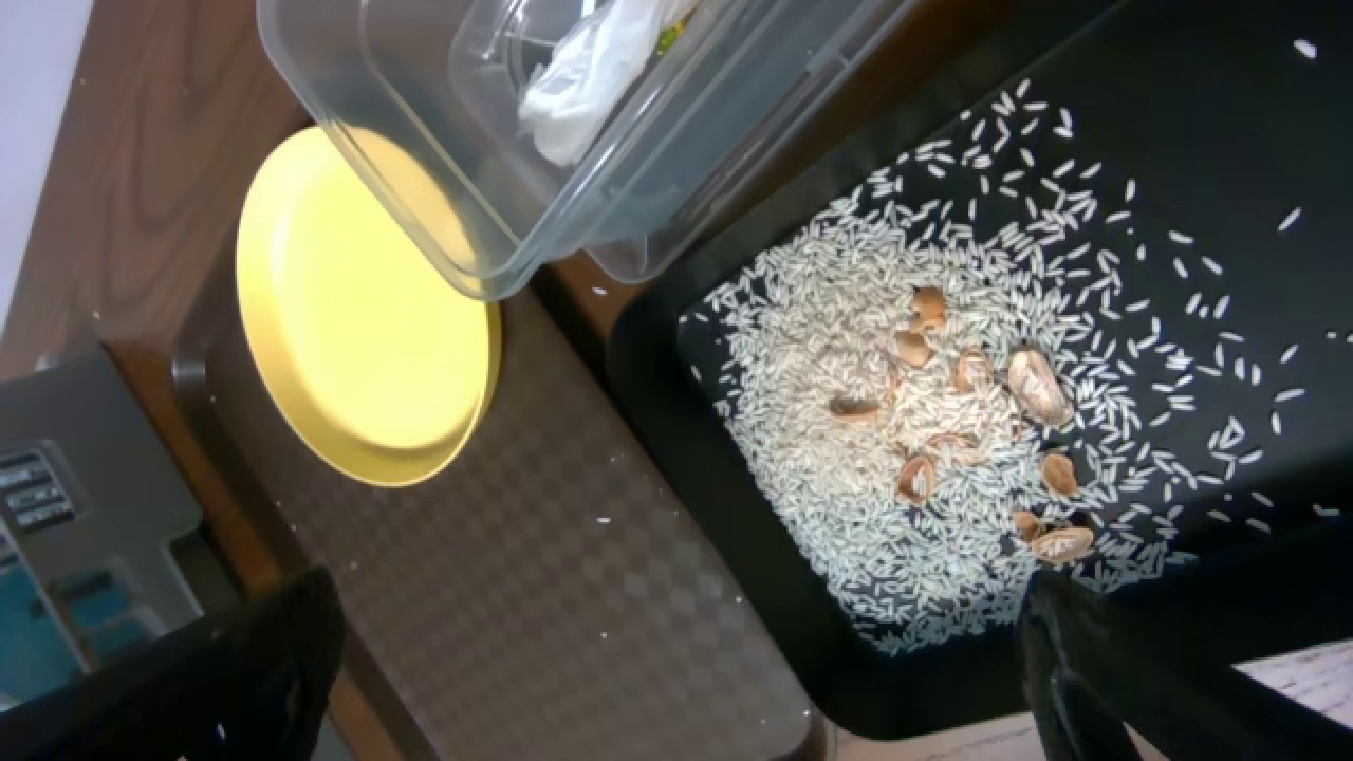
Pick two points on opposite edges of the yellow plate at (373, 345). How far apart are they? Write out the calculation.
Actual size: about 17.4 cm
Edge pixels: (243, 216), (465, 439)
Size in the image = sqrt((465 - 243)^2 + (439 - 216)^2) = 315 px
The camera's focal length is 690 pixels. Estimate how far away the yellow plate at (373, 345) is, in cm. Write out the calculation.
Distance from the camera = focal length * actual size / size in the image = 690 * 17.4 / 315 = 38.1 cm
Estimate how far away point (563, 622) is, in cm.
35.9
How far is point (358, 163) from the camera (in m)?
0.214
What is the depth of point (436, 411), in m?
0.363
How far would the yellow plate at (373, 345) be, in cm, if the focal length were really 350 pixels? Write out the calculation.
Distance from the camera = focal length * actual size / size in the image = 350 * 17.4 / 315 = 19.3 cm
